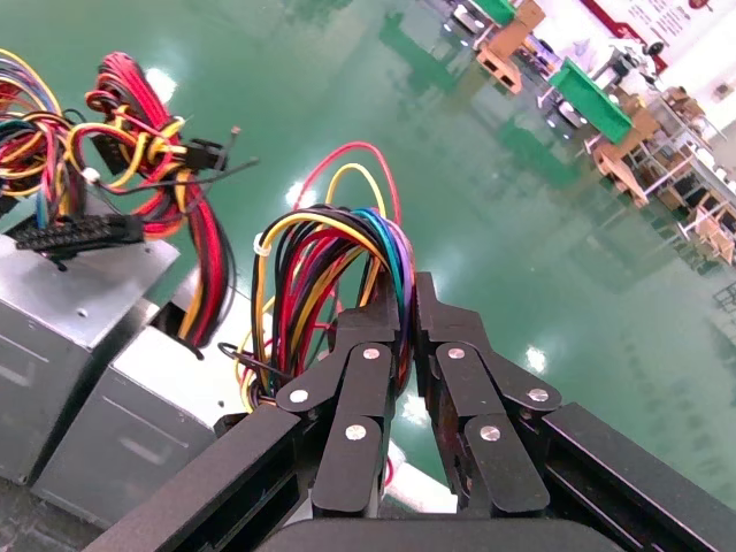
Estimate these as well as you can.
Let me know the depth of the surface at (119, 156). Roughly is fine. ~9 inches
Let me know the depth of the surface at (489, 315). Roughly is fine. ~88 inches
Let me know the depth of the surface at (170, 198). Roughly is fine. ~9 inches
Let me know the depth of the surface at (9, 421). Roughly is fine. ~10 inches
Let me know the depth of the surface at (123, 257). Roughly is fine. ~9 inches
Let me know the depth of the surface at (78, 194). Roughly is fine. ~9 inches
